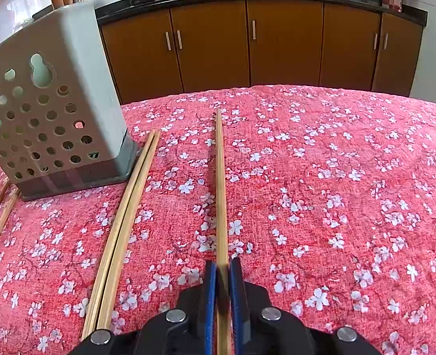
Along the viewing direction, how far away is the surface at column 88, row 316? 10.5 centimeters
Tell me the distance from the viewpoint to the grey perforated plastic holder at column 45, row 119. 14.0 centimeters
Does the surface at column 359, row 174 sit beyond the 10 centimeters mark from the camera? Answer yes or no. yes
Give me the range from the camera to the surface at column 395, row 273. 10.5 centimeters
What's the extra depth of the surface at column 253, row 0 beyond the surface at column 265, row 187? 80.8 centimeters
